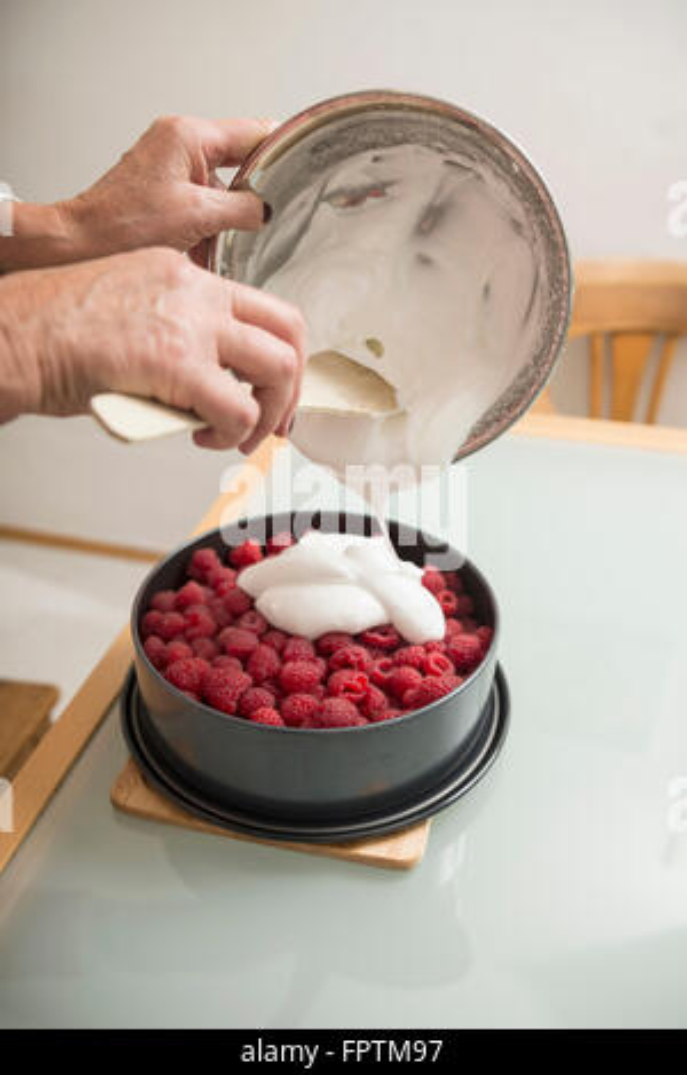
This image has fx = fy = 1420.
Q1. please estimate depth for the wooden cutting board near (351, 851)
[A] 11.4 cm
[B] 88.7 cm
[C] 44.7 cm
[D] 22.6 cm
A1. B

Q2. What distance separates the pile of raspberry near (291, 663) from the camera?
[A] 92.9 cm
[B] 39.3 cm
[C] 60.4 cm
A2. A

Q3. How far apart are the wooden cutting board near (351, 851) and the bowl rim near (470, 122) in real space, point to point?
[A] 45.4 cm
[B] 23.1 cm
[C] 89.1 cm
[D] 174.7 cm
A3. A

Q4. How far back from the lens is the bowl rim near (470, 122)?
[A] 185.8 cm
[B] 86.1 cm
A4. B

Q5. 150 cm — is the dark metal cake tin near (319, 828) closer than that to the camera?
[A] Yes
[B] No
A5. A

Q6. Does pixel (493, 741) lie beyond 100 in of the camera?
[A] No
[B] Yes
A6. A

